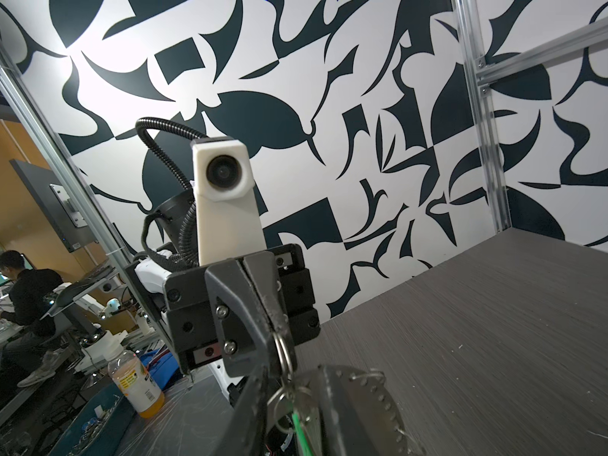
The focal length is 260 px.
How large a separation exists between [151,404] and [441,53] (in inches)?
44.82

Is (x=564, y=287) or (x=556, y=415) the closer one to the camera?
(x=556, y=415)

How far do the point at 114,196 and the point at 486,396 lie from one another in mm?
854

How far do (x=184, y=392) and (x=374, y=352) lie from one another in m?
0.518

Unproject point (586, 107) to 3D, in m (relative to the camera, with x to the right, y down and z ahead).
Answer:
(0.554, -0.221, 0.529)

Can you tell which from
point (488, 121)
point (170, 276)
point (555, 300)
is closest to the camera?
point (170, 276)

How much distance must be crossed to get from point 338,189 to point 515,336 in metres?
0.472

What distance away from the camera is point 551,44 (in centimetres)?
52.2

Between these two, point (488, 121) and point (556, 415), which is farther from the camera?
point (488, 121)

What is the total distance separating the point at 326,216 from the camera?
0.730 metres

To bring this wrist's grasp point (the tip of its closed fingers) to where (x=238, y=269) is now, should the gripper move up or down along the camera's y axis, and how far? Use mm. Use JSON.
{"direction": "up", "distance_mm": 28}

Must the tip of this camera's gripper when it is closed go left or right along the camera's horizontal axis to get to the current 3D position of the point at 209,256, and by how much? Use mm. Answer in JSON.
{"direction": "left", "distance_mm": 60}

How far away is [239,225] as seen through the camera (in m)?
0.173

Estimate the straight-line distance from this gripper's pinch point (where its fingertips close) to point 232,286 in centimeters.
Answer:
5.8

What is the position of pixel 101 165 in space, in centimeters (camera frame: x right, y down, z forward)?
(-49.3, -14.1, 60.3)

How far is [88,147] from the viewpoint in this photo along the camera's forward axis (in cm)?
59.0

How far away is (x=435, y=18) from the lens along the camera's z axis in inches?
26.01

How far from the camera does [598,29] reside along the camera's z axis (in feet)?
1.498

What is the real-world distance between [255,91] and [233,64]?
2.80 inches

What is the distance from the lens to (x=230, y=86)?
611 millimetres

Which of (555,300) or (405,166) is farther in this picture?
(405,166)

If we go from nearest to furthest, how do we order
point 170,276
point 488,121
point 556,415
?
point 170,276, point 556,415, point 488,121

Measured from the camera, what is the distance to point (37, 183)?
1.830ft

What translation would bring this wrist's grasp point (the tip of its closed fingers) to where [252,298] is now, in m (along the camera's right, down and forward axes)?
(-0.021, -0.018, 0.033)

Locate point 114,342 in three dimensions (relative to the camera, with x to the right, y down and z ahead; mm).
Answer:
(-822, 467, 1070)

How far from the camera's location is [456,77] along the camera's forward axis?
0.704 metres

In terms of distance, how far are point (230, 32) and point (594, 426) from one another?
884 mm
